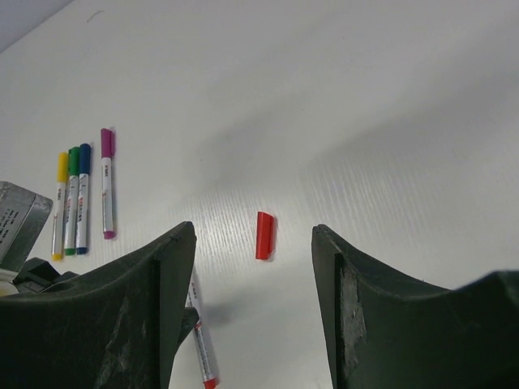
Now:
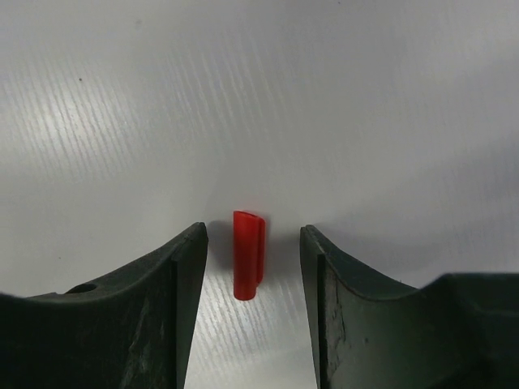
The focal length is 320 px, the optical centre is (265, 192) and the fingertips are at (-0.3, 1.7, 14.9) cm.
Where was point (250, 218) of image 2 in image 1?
[265, 215]
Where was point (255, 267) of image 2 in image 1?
[267, 243]
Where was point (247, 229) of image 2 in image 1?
[264, 222]
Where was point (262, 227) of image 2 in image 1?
[273, 222]
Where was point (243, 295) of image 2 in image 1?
[259, 256]
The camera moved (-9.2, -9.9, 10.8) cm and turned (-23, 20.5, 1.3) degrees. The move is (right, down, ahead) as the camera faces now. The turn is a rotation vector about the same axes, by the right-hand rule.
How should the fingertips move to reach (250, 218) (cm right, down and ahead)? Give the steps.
Match in image 1: (265, 215)
Lens distortion: small
Corrected for the turn = (265, 215) rotated by (23, -20.5, -1.3) degrees = (139, 79)
Parallax in y = 79 - 218 = -139 px
Pixels from centre = 79 - 192 = -113 px
Depth = (focal length · move down - pixels from centre · move ahead) / parallax = (320 · (-9.9) - (-113) · 10.8) / (-139) = (-3168 - (-1220.4)) / (-139) = -1947.6 / (-139) = 14.0 cm
Right of the camera = (x - centre x) · depth / focal length = (250 - 265) · 14.0 / 320 = -0.7 cm
Down from the camera = (y - centre y) · depth / focal length = (218 - 192) · 14.0 / 320 = 1.1 cm
From the fingertips = (right, down, depth) - fingertips = (-0.7, 1.1, 14.0) - (-0.3, 1.7, 14.9) = (-0.4, -0.6, -0.9) cm
Between the fingers? maybe
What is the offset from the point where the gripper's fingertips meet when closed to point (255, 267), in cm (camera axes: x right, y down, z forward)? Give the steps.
Match in image 1: (267, 243)
Lens distortion: small
Corrected for the turn = (267, 243) rotated by (23, -20.5, -1.3) degrees = (145, 111)
Parallax in y = 111 - 267 = -156 px
Pixels from centre = 111 - 192 = -81 px
Depth = (focal length · move down - pixels from centre · move ahead) / parallax = (320 · (-9.9) - (-81) · 10.8) / (-156) = (-3168 - (-874.8)) / (-156) = -2293.2 / (-156) = 14.7 cm
Right of the camera = (x - centre x) · depth / focal length = (255 - 265) · 14.7 / 320 = -0.5 cm
Down from the camera = (y - centre y) · depth / focal length = (267 - 192) · 14.7 / 320 = 3.4 cm
From the fingertips = (right, down, depth) - fingertips = (-0.5, 3.4, 14.7) - (-0.3, 1.7, 14.9) = (-0.2, 1.7, -0.2) cm
Between the fingers? yes
